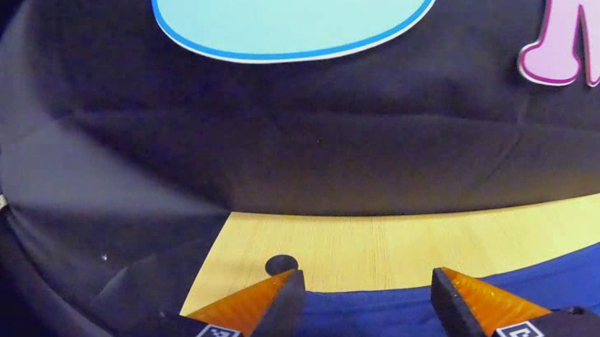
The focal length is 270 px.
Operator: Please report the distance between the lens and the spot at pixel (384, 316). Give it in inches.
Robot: 10.6
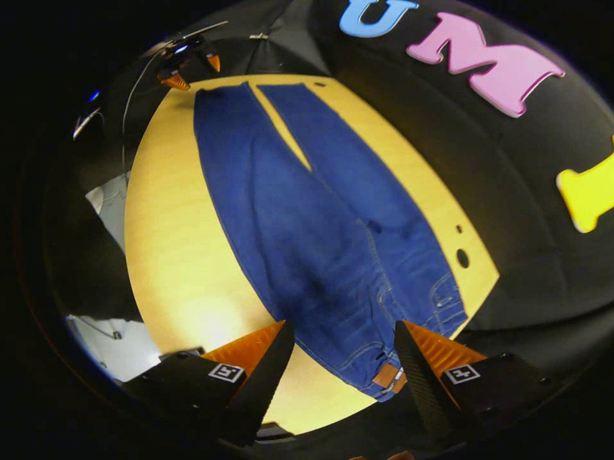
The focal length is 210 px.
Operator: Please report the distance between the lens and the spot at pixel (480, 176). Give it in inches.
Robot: 12.7
